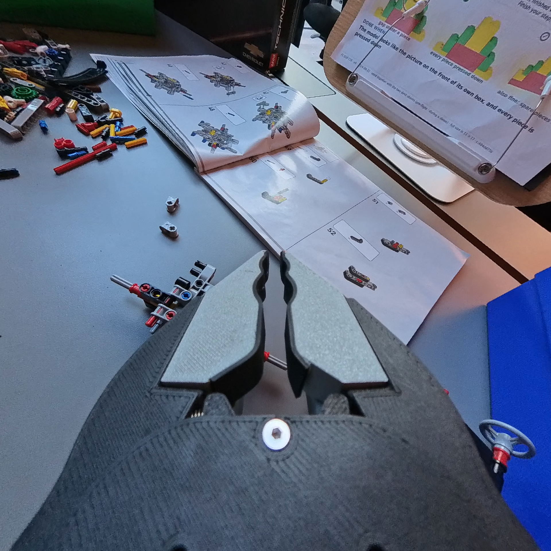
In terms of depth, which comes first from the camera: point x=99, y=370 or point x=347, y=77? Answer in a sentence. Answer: Point x=99, y=370 is in front.
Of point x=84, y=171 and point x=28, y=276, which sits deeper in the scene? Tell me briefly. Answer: point x=84, y=171
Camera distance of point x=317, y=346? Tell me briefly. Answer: Maybe 75mm.
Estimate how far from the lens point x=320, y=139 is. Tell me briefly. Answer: 351mm, roughly.
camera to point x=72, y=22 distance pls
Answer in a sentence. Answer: I'd say 341mm.
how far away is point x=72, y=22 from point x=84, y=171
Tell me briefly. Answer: Around 322mm.
